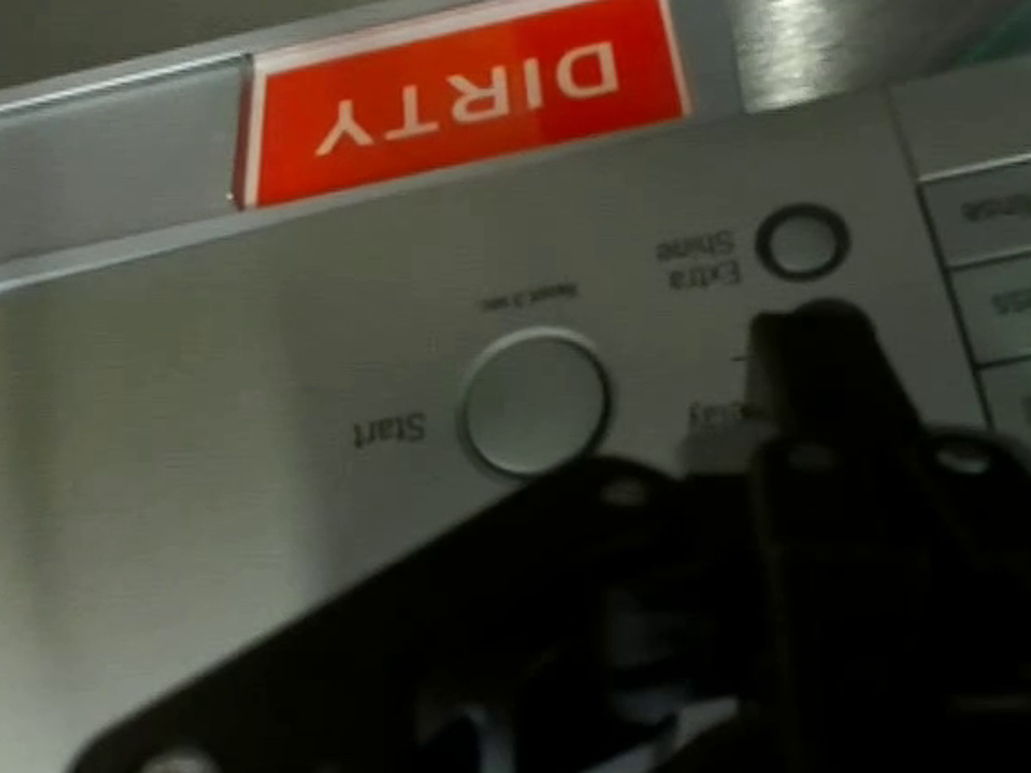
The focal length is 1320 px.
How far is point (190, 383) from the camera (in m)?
0.203
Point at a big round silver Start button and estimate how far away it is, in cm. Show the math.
Pixel: (537, 405)
Edge pixels: (458, 433), (605, 370)
Span in the image = sqrt((605 - 458)^2 + (433 - 370)^2) = 160 px
Real span ≈ 2.3 cm
Depth = focal length * real span / span in the image = 1320 * 2.3 / 160 = 19.0 cm
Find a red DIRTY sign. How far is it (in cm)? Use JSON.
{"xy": [464, 94], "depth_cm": 23.6}
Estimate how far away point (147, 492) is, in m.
0.195
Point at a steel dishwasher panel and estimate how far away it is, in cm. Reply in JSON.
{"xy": [125, 584], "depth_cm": 18.7}
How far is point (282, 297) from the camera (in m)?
0.208
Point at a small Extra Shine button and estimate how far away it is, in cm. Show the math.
Pixel: (800, 244)
Edge pixels: (757, 242), (849, 242)
Span in the image = 849 - 757 = 92 px
Real span ≈ 1.3 cm
Depth = focal length * real span / span in the image = 1320 * 1.3 / 92 = 18.7 cm
